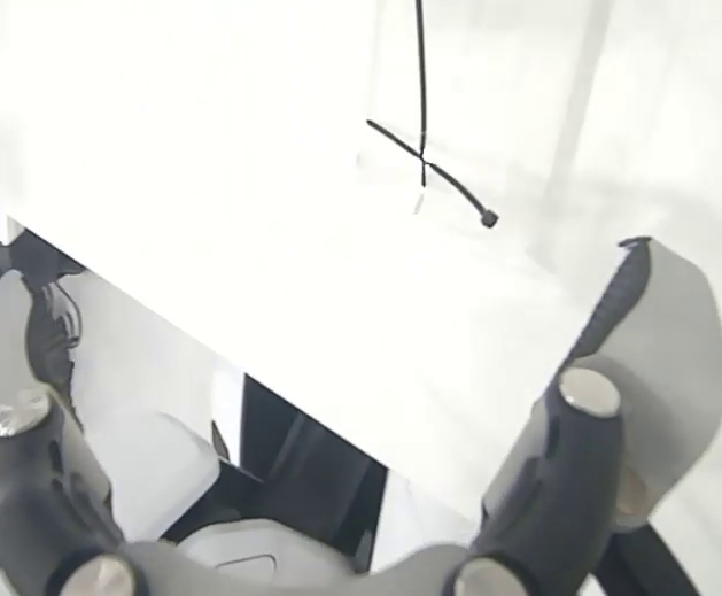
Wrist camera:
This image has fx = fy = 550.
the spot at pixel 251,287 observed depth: 31.9 centimeters
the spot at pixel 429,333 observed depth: 24.4 centimeters
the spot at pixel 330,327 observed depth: 28.5 centimeters
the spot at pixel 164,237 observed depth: 37.0 centimeters
